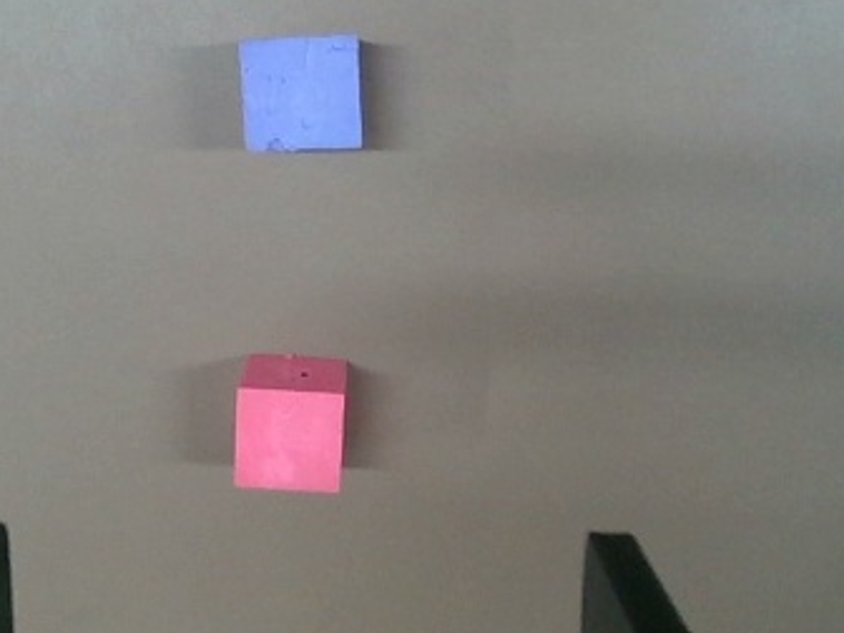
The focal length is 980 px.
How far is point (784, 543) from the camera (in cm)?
61.9
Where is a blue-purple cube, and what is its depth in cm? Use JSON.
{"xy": [300, 94], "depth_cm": 50.9}
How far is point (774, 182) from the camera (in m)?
0.581
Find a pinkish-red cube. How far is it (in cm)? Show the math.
Position in the image: (290, 425)
Endpoints: (286, 491), (294, 356)
Apparent size = √((294 − 286)² + (491 − 356)²) = 135 px
Real size ≈ 7.9 cm
Distance from the camera = focal length × real size / apparent size = 980 × 7.9 / 135 = 57.3 cm
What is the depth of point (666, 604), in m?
0.128
